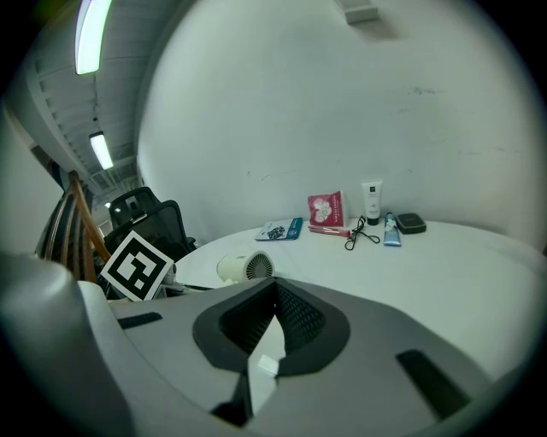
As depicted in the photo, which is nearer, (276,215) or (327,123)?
(327,123)

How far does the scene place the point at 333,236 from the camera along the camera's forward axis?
314mm

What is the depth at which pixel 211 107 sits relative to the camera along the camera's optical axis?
41.1 cm

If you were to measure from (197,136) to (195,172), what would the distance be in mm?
217

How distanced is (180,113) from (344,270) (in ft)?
3.31

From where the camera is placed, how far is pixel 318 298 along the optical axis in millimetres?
71

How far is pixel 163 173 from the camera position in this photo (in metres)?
1.03

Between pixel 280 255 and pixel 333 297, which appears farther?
pixel 280 255

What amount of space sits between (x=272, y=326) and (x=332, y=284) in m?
0.12

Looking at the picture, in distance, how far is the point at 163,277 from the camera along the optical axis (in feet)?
0.36

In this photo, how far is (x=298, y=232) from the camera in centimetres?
37.4

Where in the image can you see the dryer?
[239,267]

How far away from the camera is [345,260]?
0.23m

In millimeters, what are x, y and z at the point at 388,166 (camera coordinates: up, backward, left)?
(120, -242, -277)

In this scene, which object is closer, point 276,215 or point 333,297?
point 333,297

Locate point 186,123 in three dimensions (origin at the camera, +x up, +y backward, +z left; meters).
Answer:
(0.506, -0.532, 0.478)

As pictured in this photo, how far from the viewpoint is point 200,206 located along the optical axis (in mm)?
815

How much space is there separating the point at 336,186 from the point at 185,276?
54.9cm
